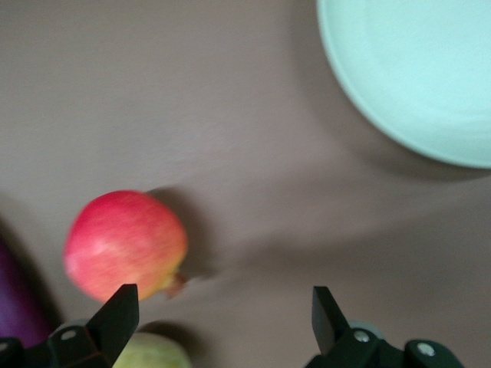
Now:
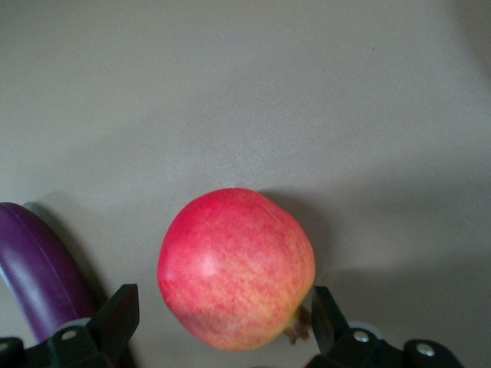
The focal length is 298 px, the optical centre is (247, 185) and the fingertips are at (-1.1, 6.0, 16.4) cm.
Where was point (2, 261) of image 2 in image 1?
out of view
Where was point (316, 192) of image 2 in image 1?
[195, 190]
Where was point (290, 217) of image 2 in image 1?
[167, 211]
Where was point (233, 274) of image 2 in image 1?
[113, 252]
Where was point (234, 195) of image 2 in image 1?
[119, 198]
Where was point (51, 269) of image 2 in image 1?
out of view
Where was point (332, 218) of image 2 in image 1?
[207, 210]
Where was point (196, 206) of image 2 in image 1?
[91, 205]
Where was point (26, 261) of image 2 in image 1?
out of view
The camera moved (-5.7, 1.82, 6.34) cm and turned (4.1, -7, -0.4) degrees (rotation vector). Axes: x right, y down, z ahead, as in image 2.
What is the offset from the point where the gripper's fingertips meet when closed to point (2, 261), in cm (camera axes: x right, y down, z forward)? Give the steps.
In image 1: out of view, so can't triangulate
Estimated depth ≈ 21.6 cm
Right of the camera ≈ -18.0 cm
Down from the camera ≈ 5.6 cm
From the fingertips = (right, down, depth) − fingertips = (-18.0, 5.6, 21.6) − (-1.1, 6.0, 16.4) = (-16.9, -0.4, 5.2) cm
Between the fingers? no
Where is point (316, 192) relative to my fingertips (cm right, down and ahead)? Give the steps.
In image 1: (195, 190)
Lens distortion: small
With the camera's turn undone = (195, 190) rotated by (-4.1, 7, 0.4) degrees = (232, 211)
Disparity in x = 232 − 316 = -84 px
Pixels from centre = 232 − 247 = -15 px
Depth = (focal length × move right − pixels from centre × move ahead) ÷ disparity = (298 × (-5.7) − (-15) × 6.34) ÷ (-84) = (-1698.6 − (-95.1)) ÷ (-84) = -1603.5 ÷ (-84) = 19.1 cm
Right of the camera = (x − centre x) × depth ÷ focal length = (316 − 247) × 19.1 ÷ 298 = 4.4 cm
Down from the camera = (y − centre y) × depth ÷ focal length = (192 − 185) × 19.1 ÷ 298 = 0.4 cm
From the fingertips = (right, down, depth) − fingertips = (4.4, 0.4, 19.1) − (-1.1, 6.0, 16.4) = (5.5, -5.6, 2.7) cm
Between the fingers? no
